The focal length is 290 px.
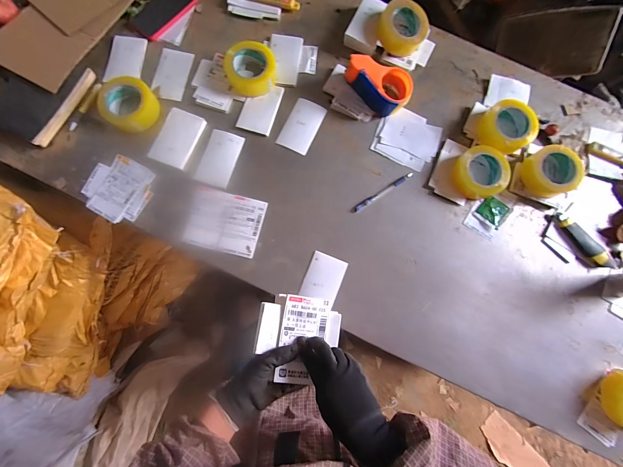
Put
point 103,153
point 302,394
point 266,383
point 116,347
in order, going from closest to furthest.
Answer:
point 266,383, point 302,394, point 103,153, point 116,347

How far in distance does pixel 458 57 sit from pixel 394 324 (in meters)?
0.651

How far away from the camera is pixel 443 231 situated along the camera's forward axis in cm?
63.4

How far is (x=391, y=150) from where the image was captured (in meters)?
0.668

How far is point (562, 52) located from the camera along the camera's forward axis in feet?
2.284

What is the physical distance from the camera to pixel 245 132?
25.91 inches

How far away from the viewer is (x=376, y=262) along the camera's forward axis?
0.628 m

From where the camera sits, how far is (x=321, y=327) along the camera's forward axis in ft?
1.529

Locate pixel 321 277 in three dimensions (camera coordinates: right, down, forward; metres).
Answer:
(0.022, 0.095, 0.609)

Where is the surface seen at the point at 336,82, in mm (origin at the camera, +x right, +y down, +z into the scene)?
(59, -359, 679)

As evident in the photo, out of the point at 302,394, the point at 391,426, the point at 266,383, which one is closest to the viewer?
the point at 391,426

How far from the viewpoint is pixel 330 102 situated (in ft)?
2.224

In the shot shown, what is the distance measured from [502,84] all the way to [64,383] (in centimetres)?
145.9

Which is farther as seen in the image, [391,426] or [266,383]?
[266,383]

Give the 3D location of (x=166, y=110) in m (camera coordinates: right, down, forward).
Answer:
(-0.333, -0.281, 0.656)

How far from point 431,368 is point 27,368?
1044 mm

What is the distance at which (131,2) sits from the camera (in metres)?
0.681

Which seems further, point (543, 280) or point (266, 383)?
point (543, 280)

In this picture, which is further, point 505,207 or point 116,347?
point 116,347

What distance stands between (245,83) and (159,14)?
0.947 ft

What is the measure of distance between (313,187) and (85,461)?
4.249 feet

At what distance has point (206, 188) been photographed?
630 millimetres

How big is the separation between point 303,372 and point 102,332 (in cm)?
91.6
